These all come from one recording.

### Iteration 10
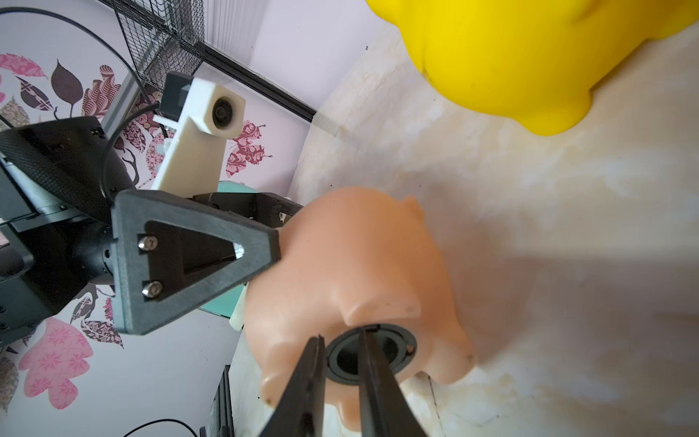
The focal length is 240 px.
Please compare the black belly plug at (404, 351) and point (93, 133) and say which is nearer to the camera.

the black belly plug at (404, 351)


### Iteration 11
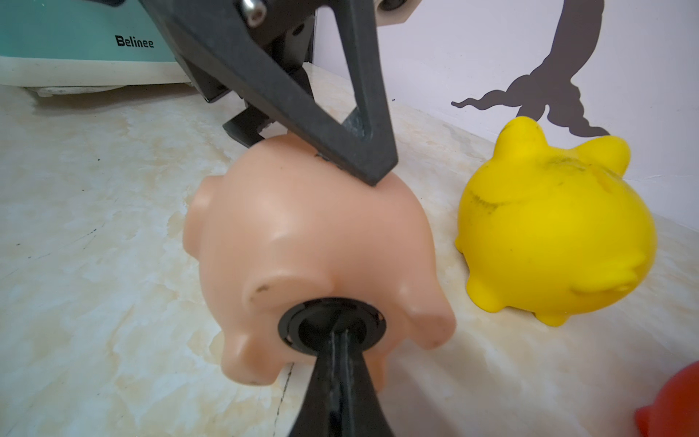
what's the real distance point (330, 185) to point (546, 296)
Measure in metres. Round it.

~0.15 meters


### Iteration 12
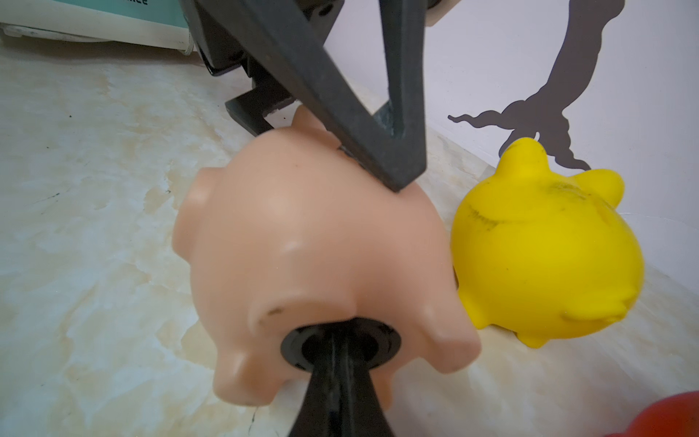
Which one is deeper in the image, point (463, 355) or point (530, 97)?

point (530, 97)

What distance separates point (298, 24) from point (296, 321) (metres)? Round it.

~0.08 meters

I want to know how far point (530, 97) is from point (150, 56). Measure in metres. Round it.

~0.62 meters

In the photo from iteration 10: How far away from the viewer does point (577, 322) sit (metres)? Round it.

~0.10 meters

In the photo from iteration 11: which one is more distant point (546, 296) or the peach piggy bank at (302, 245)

point (546, 296)

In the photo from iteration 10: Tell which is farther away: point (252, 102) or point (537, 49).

point (252, 102)

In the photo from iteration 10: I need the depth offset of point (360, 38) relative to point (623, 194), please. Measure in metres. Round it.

~0.45 meters

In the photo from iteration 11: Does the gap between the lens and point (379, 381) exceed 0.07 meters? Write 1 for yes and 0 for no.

1

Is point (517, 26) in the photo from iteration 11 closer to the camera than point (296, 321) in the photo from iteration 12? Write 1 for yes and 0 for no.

0

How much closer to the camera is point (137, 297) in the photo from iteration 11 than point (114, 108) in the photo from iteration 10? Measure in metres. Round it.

0.41 meters

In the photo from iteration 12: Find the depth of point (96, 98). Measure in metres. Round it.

~0.26 meters

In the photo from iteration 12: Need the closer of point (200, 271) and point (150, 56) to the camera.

point (200, 271)

